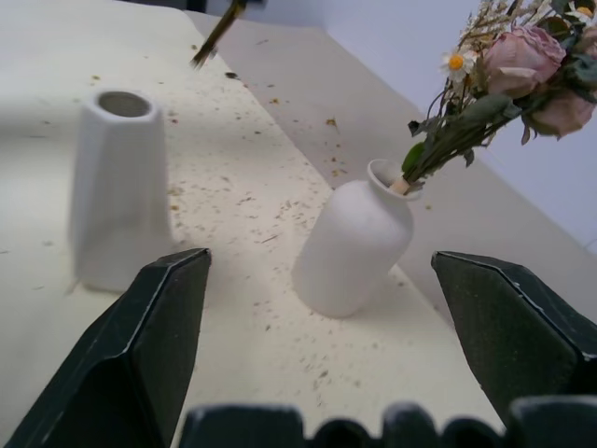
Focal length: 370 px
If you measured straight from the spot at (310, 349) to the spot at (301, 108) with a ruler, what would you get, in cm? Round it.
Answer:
It comes to 44 cm.
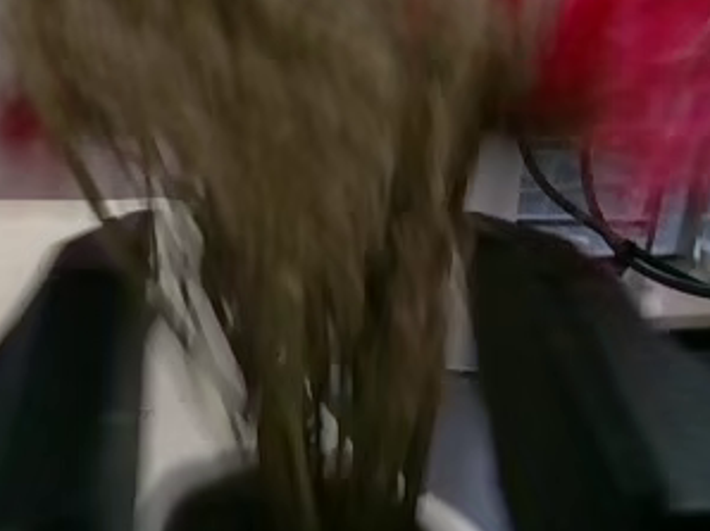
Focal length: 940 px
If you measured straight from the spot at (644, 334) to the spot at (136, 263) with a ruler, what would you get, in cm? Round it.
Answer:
It comes to 4 cm.
